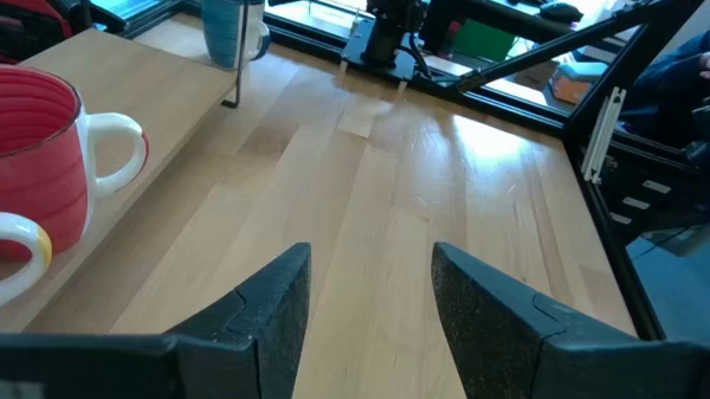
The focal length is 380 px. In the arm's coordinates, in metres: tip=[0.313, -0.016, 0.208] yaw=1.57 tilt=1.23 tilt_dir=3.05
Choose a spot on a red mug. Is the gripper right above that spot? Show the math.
Red mug: at (27, 134)
Where the gripper would land: below the picture
Error right in the picture: about -0.191 m
Error up in the picture: about 0.139 m
Picture right, in the arm's axes = (cos(yaw), sin(yaw)) = (cos(1.57), sin(1.57)) = (0.001, 1.000)
Picture up, in the arm's axes = (-sin(yaw), cos(yaw)) = (-1.000, 0.001)
Move = error right * picture right + error up * picture up = -0.191 * (0.001, 1.000) + 0.139 * (-1.000, 0.001) = (-0.139, -0.191) m
Target = tip + move = (0.313, -0.016) + (-0.139, -0.191) = (0.174, -0.207) m
Length of the move = sqrt((-0.139)^2 + (-0.191)^2) = 0.236 m
Lined up (within 0.02 m)? 0.236 >= 0.02, so no
